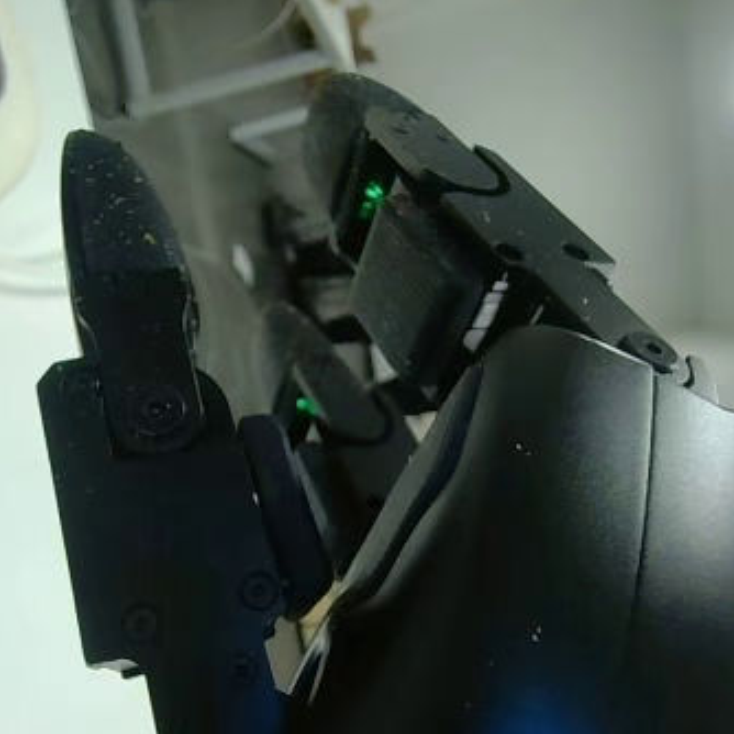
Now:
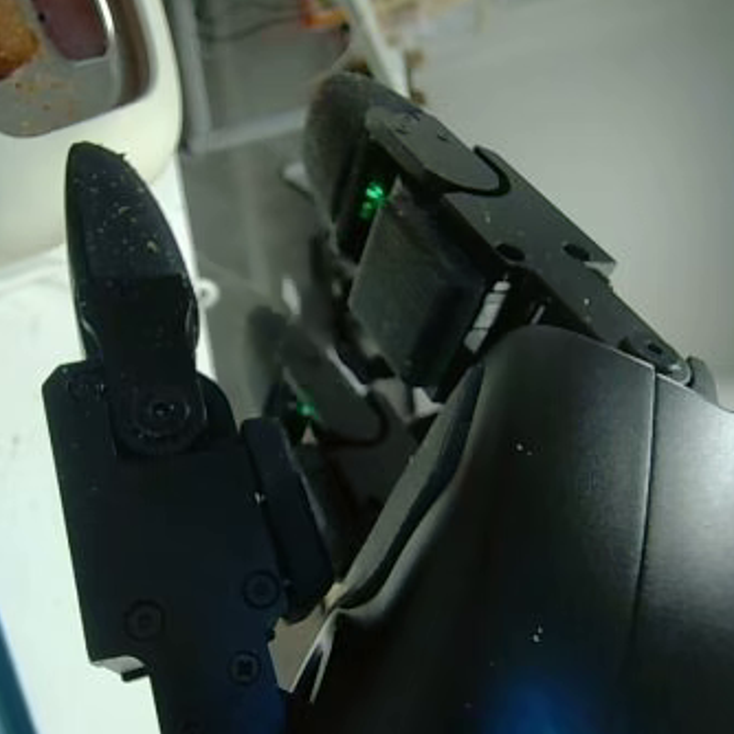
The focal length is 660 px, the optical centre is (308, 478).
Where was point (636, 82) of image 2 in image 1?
[582, 38]
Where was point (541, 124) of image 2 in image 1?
[489, 82]
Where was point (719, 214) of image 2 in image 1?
[665, 171]
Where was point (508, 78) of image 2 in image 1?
[455, 34]
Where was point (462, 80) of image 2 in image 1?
[409, 37]
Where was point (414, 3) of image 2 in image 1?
out of view
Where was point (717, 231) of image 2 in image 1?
[663, 189]
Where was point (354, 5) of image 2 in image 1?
out of view
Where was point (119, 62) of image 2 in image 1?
out of view
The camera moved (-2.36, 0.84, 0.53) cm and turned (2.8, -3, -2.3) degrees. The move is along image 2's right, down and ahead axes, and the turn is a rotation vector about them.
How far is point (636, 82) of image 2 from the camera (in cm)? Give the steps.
Match in image 1: (582, 38)
Lens distortion: small
Corrected for the turn = (582, 38) rotated by (-2.8, 3, 2.3) degrees = (631, 85)
Shift in x = 631 - 636 = -5 px, too small to triangulate
Depth ≈ 311.7 cm
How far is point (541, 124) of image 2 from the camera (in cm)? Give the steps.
Match in image 1: (489, 82)
Lens distortion: small
Corrected for the turn = (489, 82) rotated by (-2.8, 3, 2.3) degrees = (536, 127)
Shift in x = 536 - 541 = -5 px, too small to triangulate
Depth ≈ 321.8 cm
